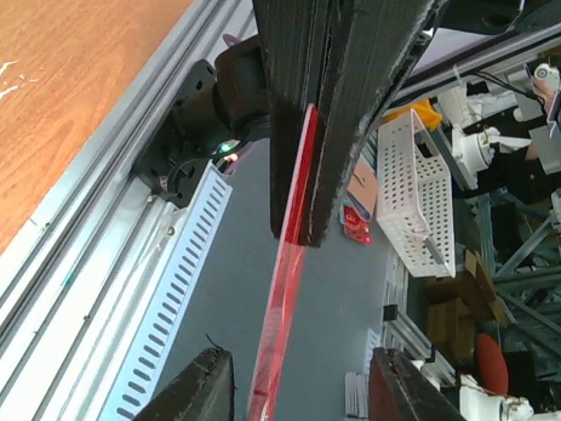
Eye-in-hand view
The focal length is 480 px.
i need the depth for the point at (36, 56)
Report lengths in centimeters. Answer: ~41.8 centimeters.
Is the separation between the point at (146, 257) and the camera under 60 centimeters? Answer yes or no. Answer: Yes.
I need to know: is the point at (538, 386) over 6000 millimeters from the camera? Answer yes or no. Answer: No.
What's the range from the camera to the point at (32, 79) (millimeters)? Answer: ~408 millimeters.
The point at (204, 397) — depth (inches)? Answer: ~3.0 inches.
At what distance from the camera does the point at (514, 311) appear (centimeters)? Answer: ~325.6 centimeters.
